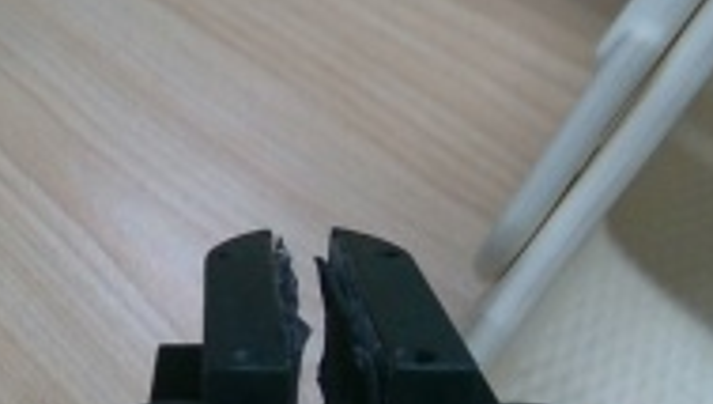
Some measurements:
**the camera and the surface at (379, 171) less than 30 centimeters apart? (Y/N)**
Y

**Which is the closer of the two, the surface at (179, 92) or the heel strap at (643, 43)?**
heel strap at (643, 43)

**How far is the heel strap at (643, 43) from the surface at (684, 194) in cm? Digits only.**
9.5

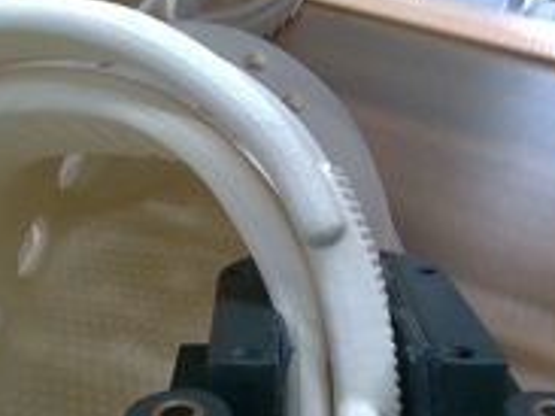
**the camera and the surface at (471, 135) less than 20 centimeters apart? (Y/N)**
N

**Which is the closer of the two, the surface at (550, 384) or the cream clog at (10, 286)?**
cream clog at (10, 286)

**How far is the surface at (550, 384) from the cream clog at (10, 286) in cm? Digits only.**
18.1

